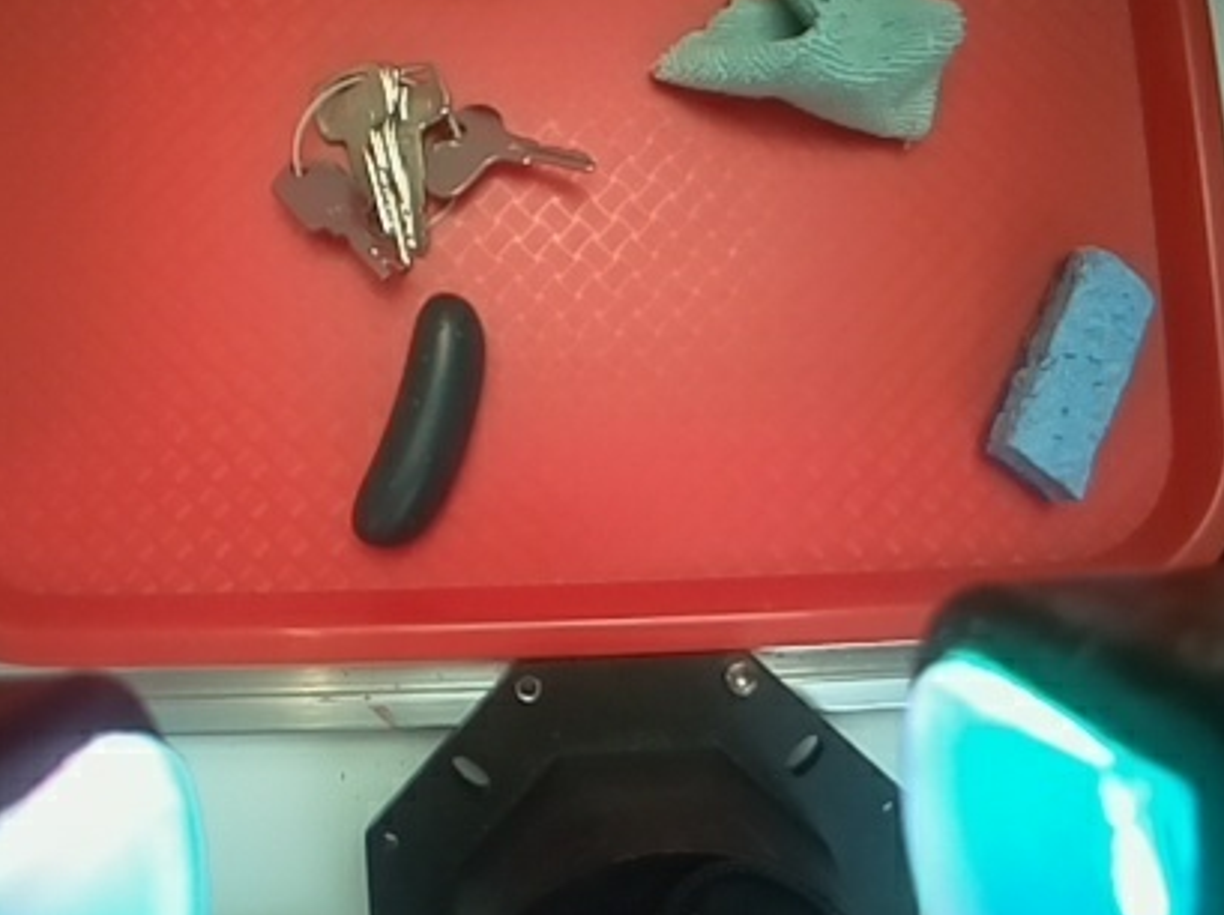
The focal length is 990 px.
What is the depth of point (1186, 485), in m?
0.29
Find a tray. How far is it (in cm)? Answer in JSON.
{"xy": [103, 464], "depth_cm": 28.1}
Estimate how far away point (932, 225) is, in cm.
29.8
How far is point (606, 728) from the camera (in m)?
0.26
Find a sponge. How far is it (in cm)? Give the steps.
Position in the image: (1072, 375)
Edge pixels: (1027, 485), (1120, 258)
Size in pixels = sqrt((1120 - 1027)**2 + (485 - 258)**2) = 245 px
True size ~ 7.1 cm
Depth = focal length * true size / size in pixels = 990 * 7.1 / 245 = 28.7 cm
